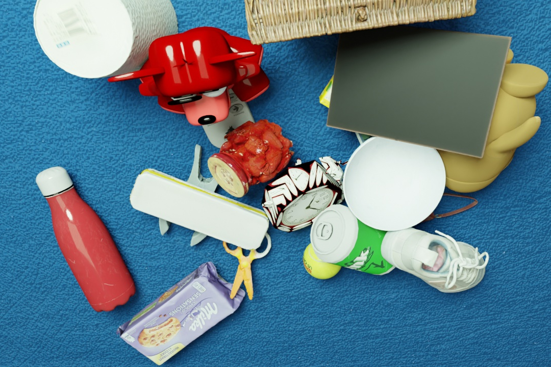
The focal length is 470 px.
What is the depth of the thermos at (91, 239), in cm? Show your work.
Edge pixels: (48, 168), (117, 306)
Real span across the view ≈ 23.9 cm
Apparent span = √((117 - 48)² + (306 - 168)²) = 154 px
Depth = focal length × real span / apparent span = 470 × 23.9 / 154 = 72.9 cm
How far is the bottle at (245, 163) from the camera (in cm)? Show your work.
Edge pixels: (213, 177), (281, 127)
Real span across the view ≈ 12.1 cm
Apparent span = √((281 - 213)² + (177 - 127)²) = 84 px
Depth = focal length × real span / apparent span = 470 × 12.1 / 84 = 67.7 cm
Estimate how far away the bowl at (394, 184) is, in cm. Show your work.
Edge pixels: (342, 183), (445, 183)
Real span across the view ≈ 15.1 cm
Apparent span = 445 - 342 = 103 px
Depth = focal length × real span / apparent span = 470 × 15.1 / 103 = 68.9 cm
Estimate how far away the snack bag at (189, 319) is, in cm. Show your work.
Edge pixels: (136, 349), (227, 281)
Real span across the view ≈ 19.4 cm
Apparent span = √((227 - 136)² + (349 - 281)²) = 114 px
Depth = focal length × real span / apparent span = 470 × 19.4 / 114 = 80.0 cm
